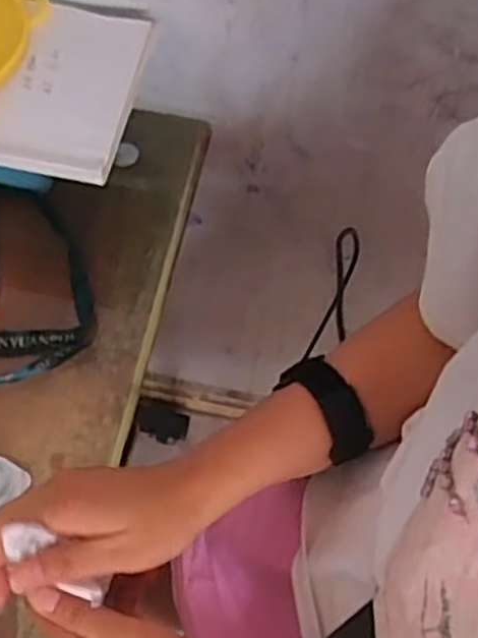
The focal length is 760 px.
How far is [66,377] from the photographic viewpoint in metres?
0.599

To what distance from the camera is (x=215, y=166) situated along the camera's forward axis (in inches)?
29.81

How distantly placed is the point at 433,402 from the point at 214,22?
0.359 metres

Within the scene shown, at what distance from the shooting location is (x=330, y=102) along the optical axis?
2.135 ft

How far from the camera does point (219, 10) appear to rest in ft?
1.938

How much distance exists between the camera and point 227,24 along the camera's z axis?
600mm

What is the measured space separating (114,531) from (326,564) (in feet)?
0.445

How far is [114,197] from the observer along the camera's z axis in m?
0.662

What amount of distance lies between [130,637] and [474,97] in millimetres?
476

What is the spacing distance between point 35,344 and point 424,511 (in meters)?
0.360

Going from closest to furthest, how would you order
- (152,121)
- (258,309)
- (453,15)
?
(453,15) < (152,121) < (258,309)

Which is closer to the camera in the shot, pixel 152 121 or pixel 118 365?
pixel 118 365

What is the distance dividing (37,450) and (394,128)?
394 mm

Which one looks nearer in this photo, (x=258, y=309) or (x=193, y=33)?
(x=193, y=33)

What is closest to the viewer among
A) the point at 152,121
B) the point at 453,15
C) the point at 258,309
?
the point at 453,15

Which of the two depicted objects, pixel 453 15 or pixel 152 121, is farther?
pixel 152 121

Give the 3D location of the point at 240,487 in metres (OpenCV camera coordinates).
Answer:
(0.000, 0.097, 0.425)

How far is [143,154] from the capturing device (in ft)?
2.253

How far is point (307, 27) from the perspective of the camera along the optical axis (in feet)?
1.941

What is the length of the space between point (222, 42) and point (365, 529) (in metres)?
0.393

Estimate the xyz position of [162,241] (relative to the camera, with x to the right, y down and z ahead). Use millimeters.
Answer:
(-67, -63, 663)

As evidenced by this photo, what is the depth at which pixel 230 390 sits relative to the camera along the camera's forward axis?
1227 millimetres

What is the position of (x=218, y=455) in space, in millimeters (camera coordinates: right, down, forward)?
(-12, 79, 429)
